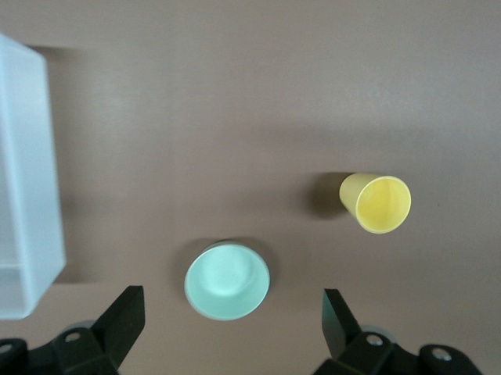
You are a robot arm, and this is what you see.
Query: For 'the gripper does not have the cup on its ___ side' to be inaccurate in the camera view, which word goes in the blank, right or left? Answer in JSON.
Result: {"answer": "right"}
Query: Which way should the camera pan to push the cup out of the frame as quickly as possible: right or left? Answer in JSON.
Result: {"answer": "left"}
